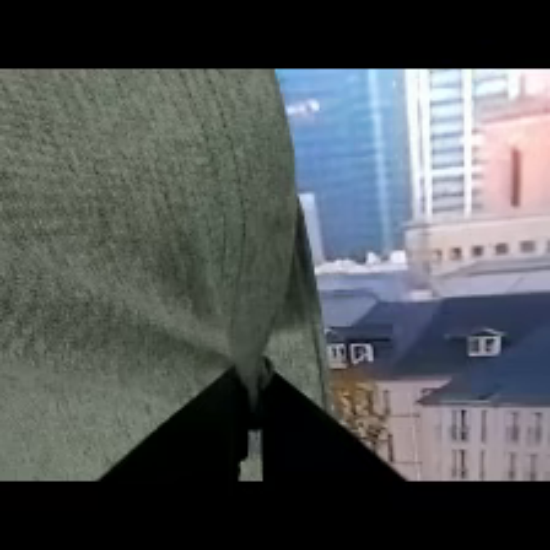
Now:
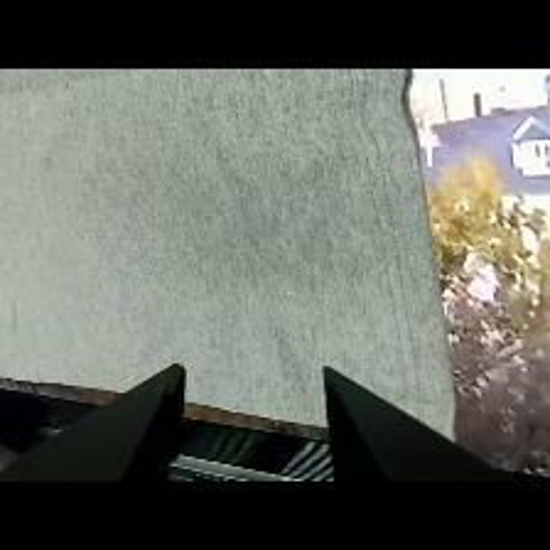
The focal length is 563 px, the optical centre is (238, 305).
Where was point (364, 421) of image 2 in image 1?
on the gripper
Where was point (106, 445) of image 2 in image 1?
on the gripper
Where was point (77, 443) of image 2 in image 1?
on the gripper
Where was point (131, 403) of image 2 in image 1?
on the gripper
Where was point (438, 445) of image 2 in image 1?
on the gripper
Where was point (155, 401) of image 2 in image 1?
on the gripper
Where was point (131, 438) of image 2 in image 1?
on the gripper
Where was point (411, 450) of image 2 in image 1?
on the gripper
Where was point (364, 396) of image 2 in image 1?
on the gripper
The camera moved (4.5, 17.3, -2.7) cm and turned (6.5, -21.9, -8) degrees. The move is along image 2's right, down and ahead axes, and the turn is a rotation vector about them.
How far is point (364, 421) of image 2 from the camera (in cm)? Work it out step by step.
Match in image 1: it moves with the camera, so can't triangulate
Estimated depth ≈ 15.1 cm
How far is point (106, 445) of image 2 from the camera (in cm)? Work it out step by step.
Match in image 1: it moves with the camera, so can't triangulate
Estimated depth ≈ 13.2 cm
